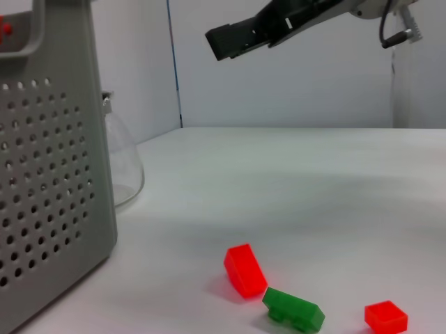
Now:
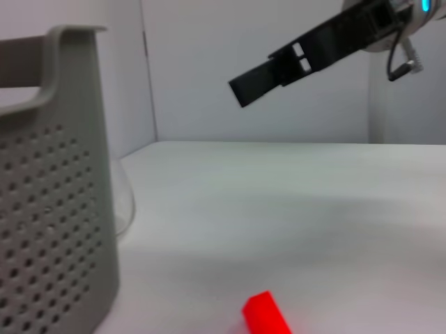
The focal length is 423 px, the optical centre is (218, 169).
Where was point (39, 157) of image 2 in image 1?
[27, 105]
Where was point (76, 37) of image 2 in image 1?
out of view
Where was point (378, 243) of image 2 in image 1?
[375, 211]
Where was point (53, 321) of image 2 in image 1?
[42, 257]
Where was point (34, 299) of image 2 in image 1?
[22, 233]
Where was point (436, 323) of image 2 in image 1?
[416, 278]
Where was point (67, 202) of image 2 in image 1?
[58, 151]
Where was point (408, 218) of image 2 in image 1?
[412, 191]
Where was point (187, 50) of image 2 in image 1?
hidden
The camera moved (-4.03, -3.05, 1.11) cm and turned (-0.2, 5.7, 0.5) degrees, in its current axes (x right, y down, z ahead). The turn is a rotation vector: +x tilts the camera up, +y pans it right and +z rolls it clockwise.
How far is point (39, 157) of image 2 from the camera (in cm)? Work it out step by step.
In image 1: (27, 105)
Lens distortion: small
With the camera's turn undone = (27, 105) rotated by (0.2, -5.7, -0.5) degrees = (-27, 102)
Parallax in x = -27 - 39 = -66 px
Pixels from centre = -27 - 218 = -245 px
Depth = (focal length × move right - pixels from centre × move ahead) / parallax = (423 × (-4.03) - (-245) × 1.11) / (-66) = (-1704.69 - (-271.95)) / (-66) = -1432.74 / (-66) = 21.7 cm
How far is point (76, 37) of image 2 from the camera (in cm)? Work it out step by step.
In image 1: out of view, so can't triangulate
Depth by eye ≈ 24.2 cm
